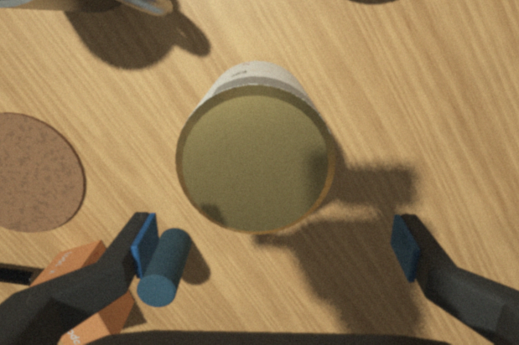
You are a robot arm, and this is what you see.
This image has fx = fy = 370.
In the wrist camera frame, the gripper points at the cylinder located at column 165, row 269 by going down.
The axial distance from the jaws to the can located at column 255, row 151 is 5.0 centimetres.
Ignoring sideways offset, the cylinder located at column 165, row 269 is ahead of the fingertips along the gripper's pointing direction by 9.9 centimetres.
Along its own axes, the gripper should go toward the can located at column 255, row 151 by 0.8 centimetres left and 0.6 centimetres up.
To face the spot at pixel column 214, row 29 head-on, the hand should translate 4.1 centimetres left and 4.9 centimetres up.
The off-center distance of the coaster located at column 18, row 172 from the gripper centerline is 19.3 centimetres left.
The sideways correction needed to align the end effector with the cylinder located at column 165, row 269 is 7.2 centimetres left.
